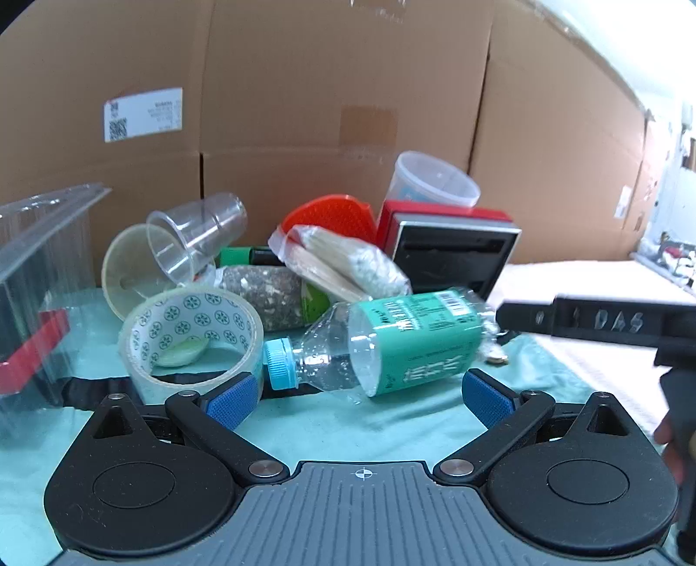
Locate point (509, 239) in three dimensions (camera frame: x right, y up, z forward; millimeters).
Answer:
(146, 55, 296)

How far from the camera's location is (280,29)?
0.737 ft

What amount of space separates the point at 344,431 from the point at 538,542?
16.0 centimetres

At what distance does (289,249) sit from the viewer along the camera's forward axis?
0.24m

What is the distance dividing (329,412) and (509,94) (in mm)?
458

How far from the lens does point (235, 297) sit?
204 millimetres

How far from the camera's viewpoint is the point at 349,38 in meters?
0.26

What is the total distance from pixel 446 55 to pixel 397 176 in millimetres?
185

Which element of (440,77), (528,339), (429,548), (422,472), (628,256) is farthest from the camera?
(628,256)

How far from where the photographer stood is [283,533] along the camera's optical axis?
42 mm

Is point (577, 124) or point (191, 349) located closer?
point (191, 349)

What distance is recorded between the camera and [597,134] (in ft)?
1.57

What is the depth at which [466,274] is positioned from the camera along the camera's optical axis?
0.31m

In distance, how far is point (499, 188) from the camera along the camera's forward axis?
1.445ft

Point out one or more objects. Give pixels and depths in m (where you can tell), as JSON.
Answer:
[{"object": "clear tub", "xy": [39, 277]}, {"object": "tape roll", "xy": [191, 340], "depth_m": 0.219}]

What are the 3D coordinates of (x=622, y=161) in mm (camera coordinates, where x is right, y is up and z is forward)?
(651, 333, 566)

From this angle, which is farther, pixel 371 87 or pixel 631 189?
pixel 631 189

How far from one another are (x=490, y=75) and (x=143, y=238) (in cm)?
44.9
